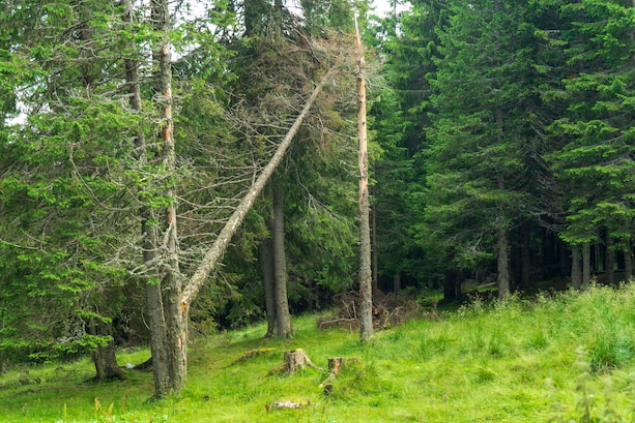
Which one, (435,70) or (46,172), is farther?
(435,70)

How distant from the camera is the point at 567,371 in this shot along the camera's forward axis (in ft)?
26.4

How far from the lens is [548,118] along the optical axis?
19529mm

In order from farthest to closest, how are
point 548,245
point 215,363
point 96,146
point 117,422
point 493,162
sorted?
point 548,245
point 493,162
point 215,363
point 96,146
point 117,422

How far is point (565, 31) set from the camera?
60.6 feet

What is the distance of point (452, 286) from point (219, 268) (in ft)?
42.9

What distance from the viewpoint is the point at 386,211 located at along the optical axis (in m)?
26.0

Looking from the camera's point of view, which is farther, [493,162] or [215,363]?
[493,162]

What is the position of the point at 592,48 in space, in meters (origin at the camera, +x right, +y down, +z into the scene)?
(8.81, -5.25, 17.85)

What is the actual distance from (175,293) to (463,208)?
11512 millimetres

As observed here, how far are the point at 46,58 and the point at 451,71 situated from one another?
643 inches

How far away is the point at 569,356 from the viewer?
27.7ft

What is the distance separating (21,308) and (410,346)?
8.34 meters

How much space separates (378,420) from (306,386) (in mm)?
2554

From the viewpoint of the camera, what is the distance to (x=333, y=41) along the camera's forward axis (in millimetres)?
16621

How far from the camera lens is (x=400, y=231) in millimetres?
25563

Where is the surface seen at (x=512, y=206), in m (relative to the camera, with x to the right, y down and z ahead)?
(6.61, -0.18, 18.86)

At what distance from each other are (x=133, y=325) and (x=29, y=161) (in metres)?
6.13

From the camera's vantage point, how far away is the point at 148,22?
1167cm

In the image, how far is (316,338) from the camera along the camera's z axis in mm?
17696

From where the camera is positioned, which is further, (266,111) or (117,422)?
(266,111)

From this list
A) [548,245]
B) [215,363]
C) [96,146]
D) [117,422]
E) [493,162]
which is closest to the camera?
[117,422]

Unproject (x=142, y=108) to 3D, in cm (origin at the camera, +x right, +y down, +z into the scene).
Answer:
(-346, -205, 1095)
